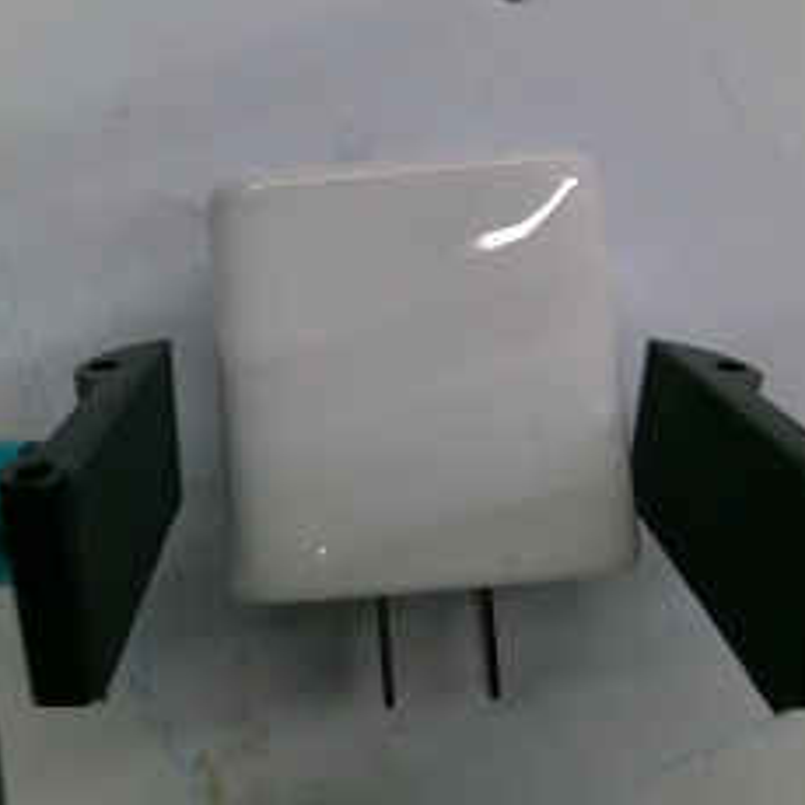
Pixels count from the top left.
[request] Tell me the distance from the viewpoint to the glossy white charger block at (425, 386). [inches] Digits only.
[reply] 3.4
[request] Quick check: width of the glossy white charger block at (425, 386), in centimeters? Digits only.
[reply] 4.4
